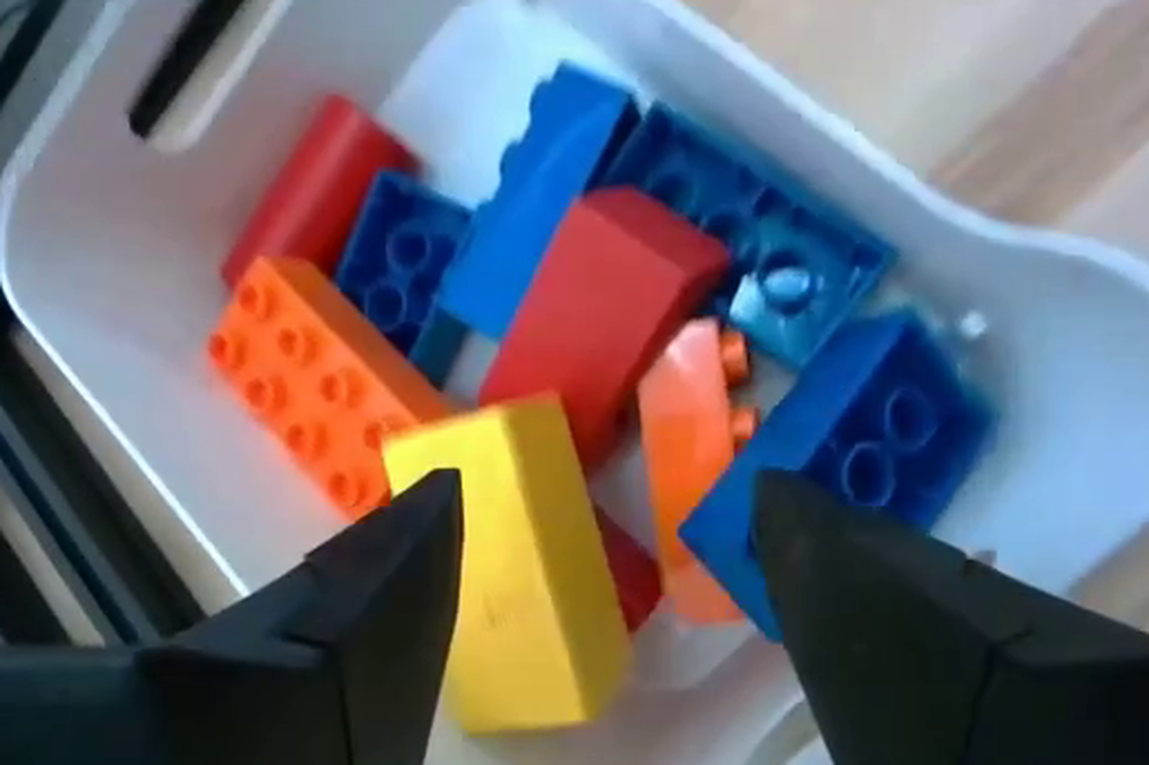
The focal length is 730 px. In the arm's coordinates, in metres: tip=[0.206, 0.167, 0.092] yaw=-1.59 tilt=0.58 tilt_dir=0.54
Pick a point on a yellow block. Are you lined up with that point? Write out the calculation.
Yellow block: pixel (514, 563)
Where the gripper would land: (665, 497)
Error right in the picture ≈ -0.024 m
Error up in the picture ≈ -0.012 m
Picture right, in the arm's axes = (cos(yaw), sin(yaw)) = (cos(-1.59), sin(-1.59)) = (-0.019, -1.000)
Picture up, in the arm's axes = (-sin(yaw), cos(yaw)) = (1.000, -0.019)
Move = error right · picture right + error up · picture up = -0.024 · (-0.019, -1.000) + (-0.012) · (1.000, -0.019) = (-0.012, 0.024) m
Goal = tip + move = (0.206, 0.167) + (-0.012, 0.024) = (0.194, 0.191) m
Length of the move = √((-0.012)² + 0.024²) = 0.027 m
Lined up (within 0.02 m)? 0.027 ≥ 0.02, so no
